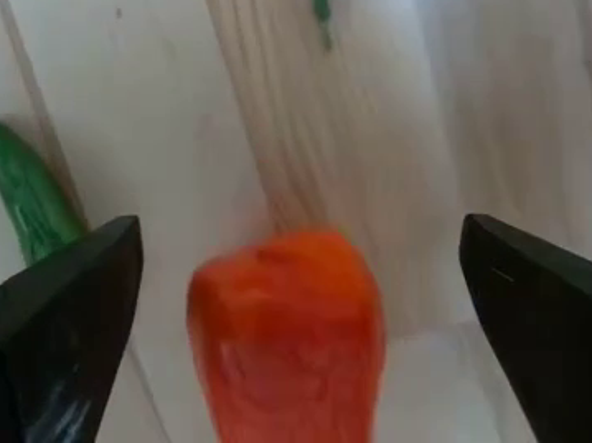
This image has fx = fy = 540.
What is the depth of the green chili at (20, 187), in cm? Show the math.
Physical span ≈ 1.3 cm
Edge pixels: (1, 195), (53, 175)
Span in pixels = √((53 - 1)² + (195 - 175)²) = 56 px
Depth = focal length · physical span / span in pixels = 540 · 1.3 / 56 = 12.5 cm
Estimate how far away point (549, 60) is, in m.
0.116
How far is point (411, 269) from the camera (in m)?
0.128
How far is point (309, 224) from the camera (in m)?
0.128
